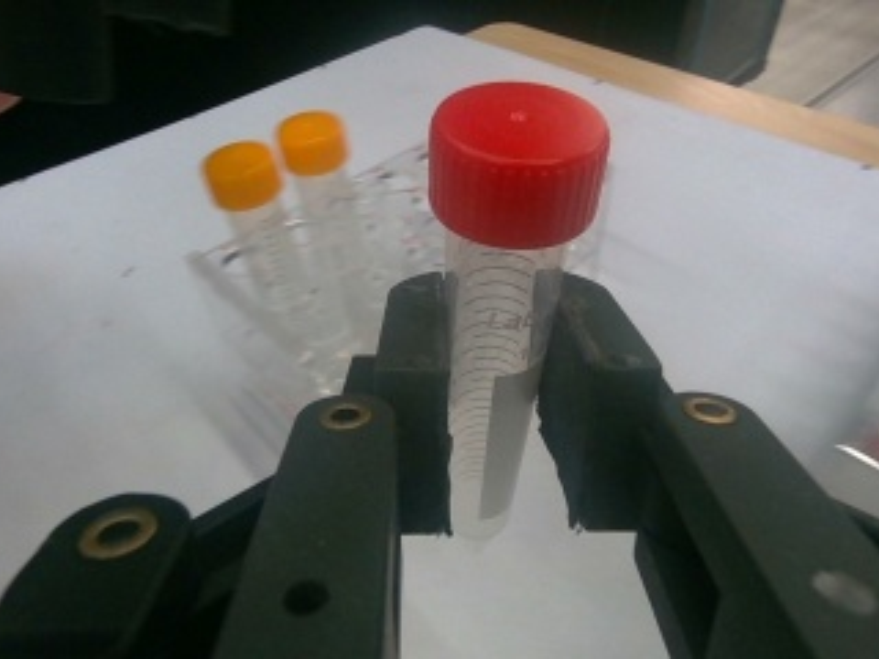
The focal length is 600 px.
The camera is separated from the orange cap at pixel (243, 174) by 162 mm.
The camera is separated from the red cap at pixel (517, 130) by 60 mm.
The breadth of the red cap at pixel (517, 130) is about 18 mm.
The span of the orange cap at pixel (243, 174) from edge to edge is 19 mm.
